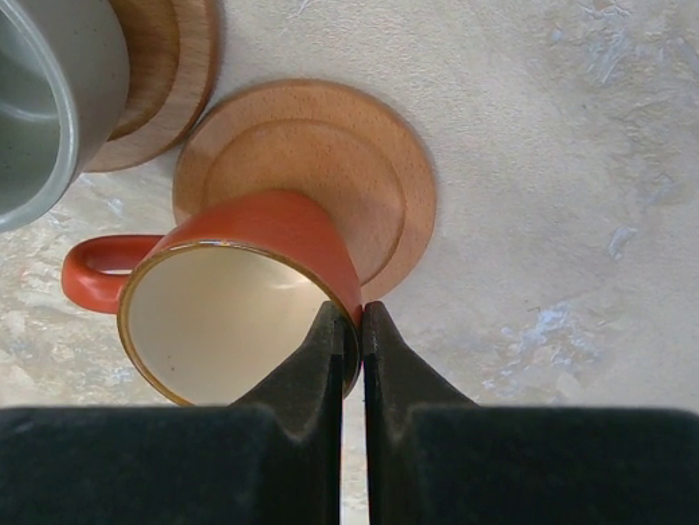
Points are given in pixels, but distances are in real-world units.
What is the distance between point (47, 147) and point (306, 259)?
83 mm

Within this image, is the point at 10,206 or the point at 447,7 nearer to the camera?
the point at 10,206

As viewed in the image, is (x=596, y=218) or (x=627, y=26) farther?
(x=596, y=218)

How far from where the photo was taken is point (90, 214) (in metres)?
0.188

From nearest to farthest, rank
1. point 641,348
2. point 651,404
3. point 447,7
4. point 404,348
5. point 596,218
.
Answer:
point 404,348
point 447,7
point 596,218
point 641,348
point 651,404

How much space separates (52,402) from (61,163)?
0.564 ft

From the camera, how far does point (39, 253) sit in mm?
197

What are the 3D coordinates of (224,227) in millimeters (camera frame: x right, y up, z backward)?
(-30, 8, -128)

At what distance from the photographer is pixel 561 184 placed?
0.600 ft

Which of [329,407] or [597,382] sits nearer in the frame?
[329,407]

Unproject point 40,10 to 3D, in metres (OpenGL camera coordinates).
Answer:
(-0.060, 0.049, -0.101)

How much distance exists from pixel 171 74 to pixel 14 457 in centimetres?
14.2

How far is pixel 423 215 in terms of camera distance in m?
0.181

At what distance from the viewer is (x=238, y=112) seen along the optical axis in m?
0.161

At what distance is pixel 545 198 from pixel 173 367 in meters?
0.136

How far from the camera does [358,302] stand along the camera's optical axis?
5.49 inches

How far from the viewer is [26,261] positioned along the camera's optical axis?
0.199 metres

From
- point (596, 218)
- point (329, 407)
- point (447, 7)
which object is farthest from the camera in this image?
point (596, 218)

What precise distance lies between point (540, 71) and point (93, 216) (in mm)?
159

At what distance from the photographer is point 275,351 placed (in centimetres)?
17.5

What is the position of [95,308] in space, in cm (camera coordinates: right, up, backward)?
(-7.0, -1.3, -14.7)

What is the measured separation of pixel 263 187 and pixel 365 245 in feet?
0.135

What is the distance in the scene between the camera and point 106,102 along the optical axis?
0.124m
